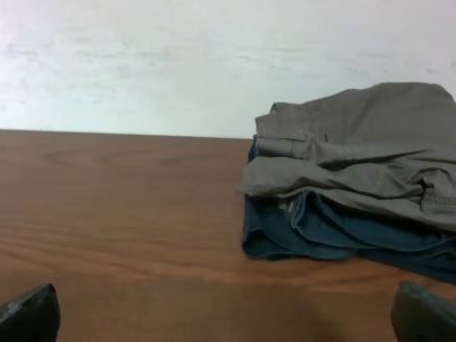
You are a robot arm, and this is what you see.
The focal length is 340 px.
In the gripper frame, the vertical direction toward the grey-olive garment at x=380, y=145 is down.
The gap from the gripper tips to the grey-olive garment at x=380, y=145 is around 287 mm.
